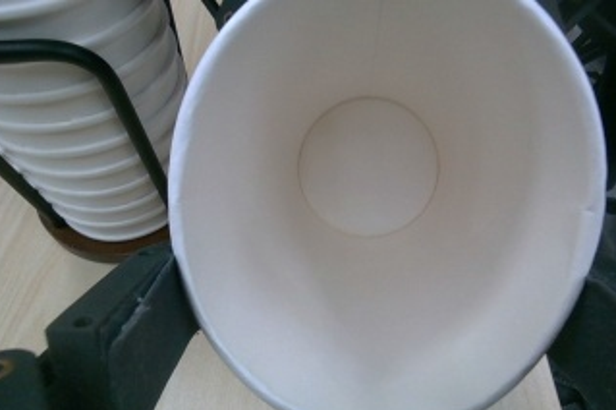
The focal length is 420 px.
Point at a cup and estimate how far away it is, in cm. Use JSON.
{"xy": [385, 215], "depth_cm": 14.5}
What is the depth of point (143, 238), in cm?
22.6
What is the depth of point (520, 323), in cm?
8.4
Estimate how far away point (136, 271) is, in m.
0.075
